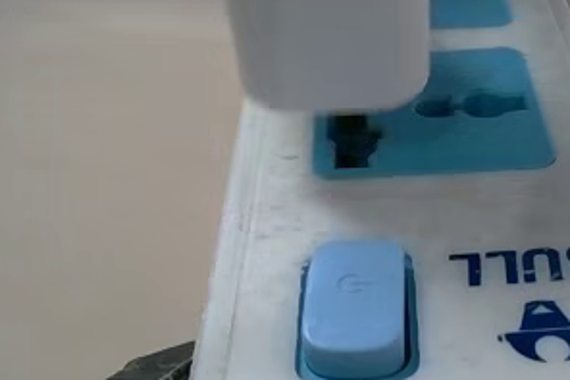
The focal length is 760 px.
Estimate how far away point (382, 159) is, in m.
0.101
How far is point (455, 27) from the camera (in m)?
0.126
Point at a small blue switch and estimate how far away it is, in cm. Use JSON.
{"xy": [351, 323], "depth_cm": 7.6}
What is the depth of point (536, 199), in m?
0.093
